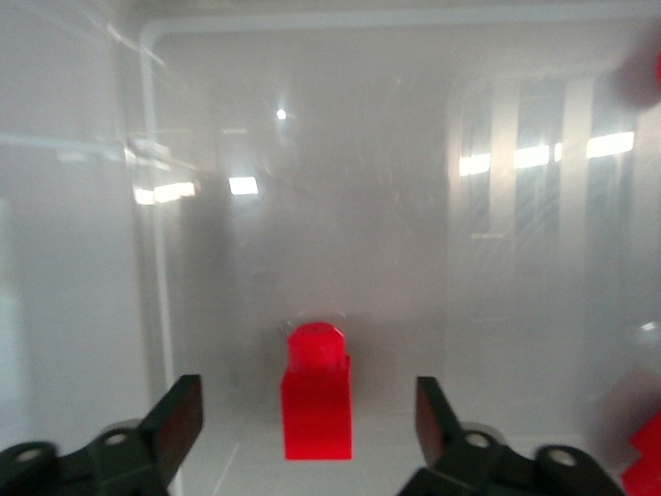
the point at <289, 117> depth (from camera): 0.194 m
further back: the red block at <315, 409> or the point at <465, 343>: The point at <465, 343>
depth of the point at <615, 463>: 0.211 m
distance between the point at <546, 134> and the red block at <315, 409>: 0.167 m
